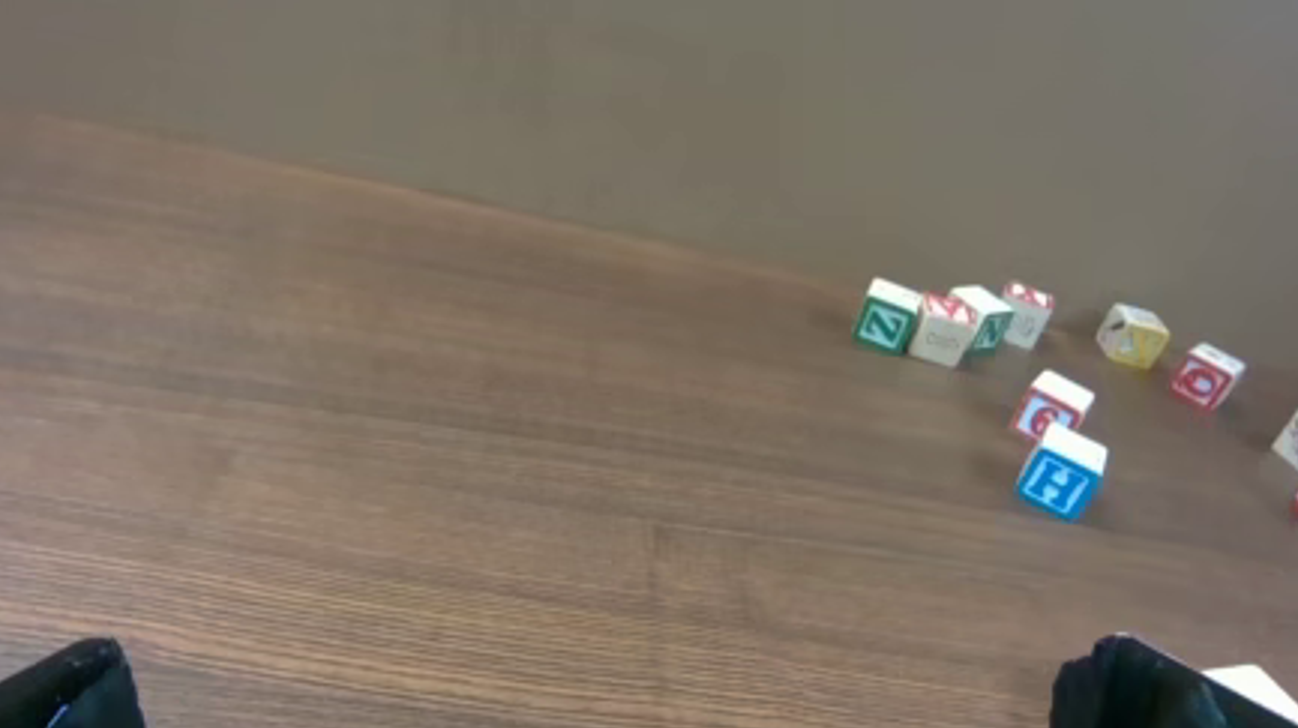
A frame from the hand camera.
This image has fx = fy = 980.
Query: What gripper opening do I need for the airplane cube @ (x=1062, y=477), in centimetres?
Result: Maybe 3.2 centimetres.
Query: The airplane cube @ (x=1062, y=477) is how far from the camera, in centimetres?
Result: Close to 45.8 centimetres.
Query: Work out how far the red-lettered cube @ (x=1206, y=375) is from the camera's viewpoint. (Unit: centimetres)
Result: Depth: 60.7 centimetres.
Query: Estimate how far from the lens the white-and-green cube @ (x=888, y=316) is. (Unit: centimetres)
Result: 56.7 centimetres, roughly.
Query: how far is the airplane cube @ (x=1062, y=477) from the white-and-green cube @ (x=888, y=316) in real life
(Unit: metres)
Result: 0.145 metres or so.
